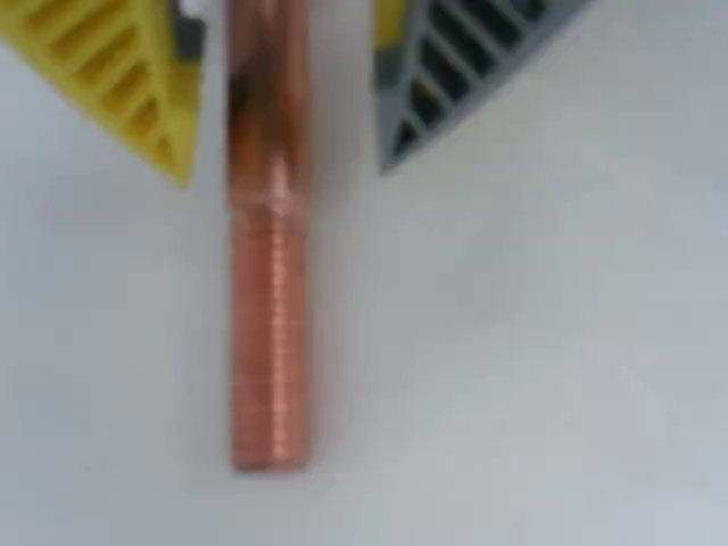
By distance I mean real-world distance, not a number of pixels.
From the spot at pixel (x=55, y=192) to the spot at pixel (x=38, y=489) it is 0.08 m.
